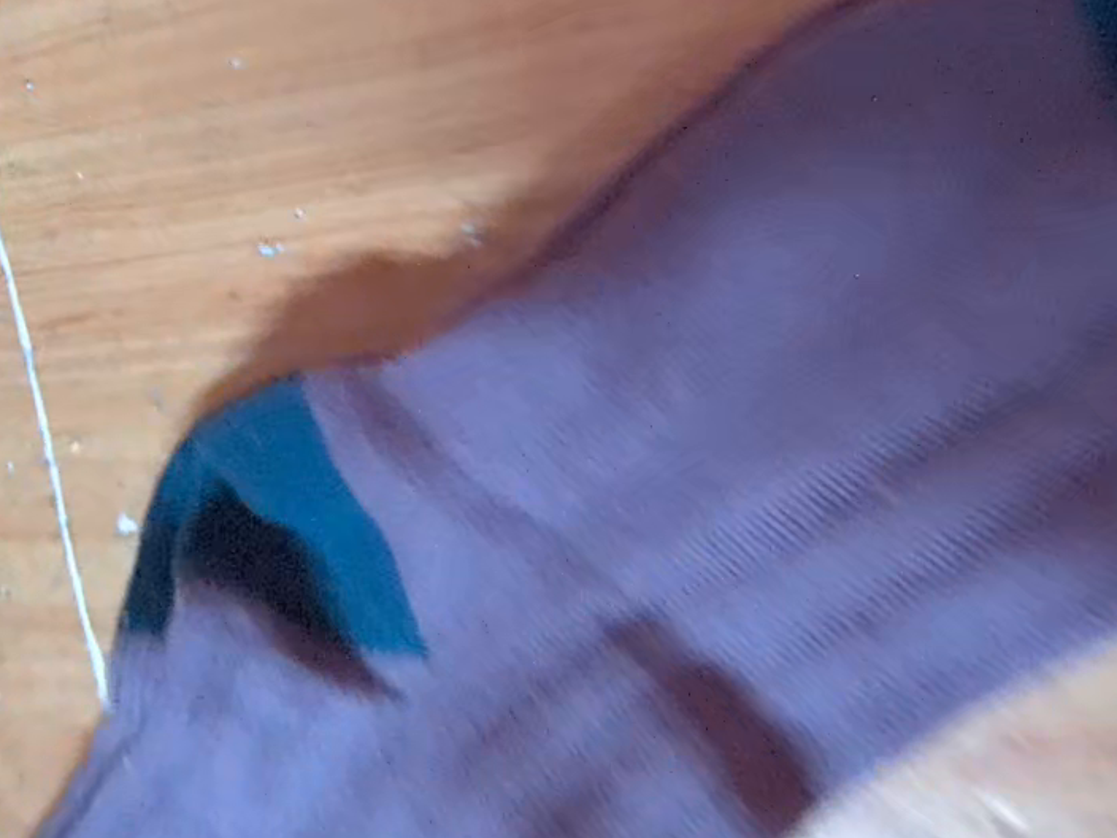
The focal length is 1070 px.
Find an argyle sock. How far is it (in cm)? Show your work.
Location: (1116, 207)
Endpoints: (547, 248), (945, 719)
Size in the image = √((945 - 547)² + (719 - 248)²) = 617 px
True size ≈ 8.3 cm
Distance from the camera = focal length · true size / size in the image = 1070 · 8.3 / 617 = 14.4 cm
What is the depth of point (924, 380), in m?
0.138
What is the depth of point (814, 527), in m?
0.144
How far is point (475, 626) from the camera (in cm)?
16.4
